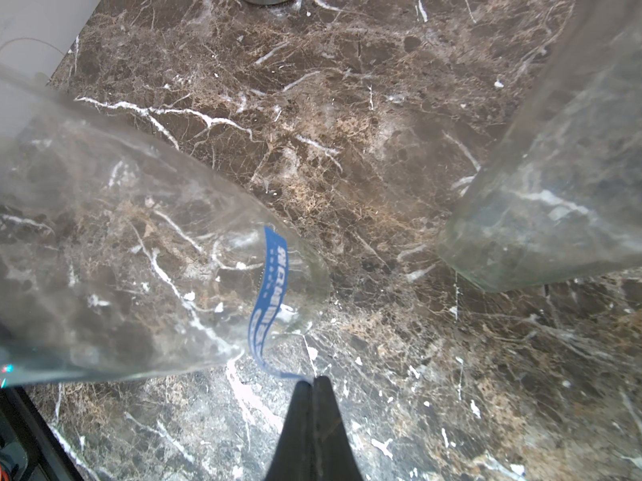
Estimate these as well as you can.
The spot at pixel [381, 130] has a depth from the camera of 24.3 cm.
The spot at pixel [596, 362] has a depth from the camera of 17.5 cm.
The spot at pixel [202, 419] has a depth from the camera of 22.5 cm.
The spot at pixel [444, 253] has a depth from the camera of 19.4 cm.
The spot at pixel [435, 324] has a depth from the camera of 20.0 cm.
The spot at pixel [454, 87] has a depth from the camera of 23.6 cm.
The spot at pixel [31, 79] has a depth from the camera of 41.0 cm.
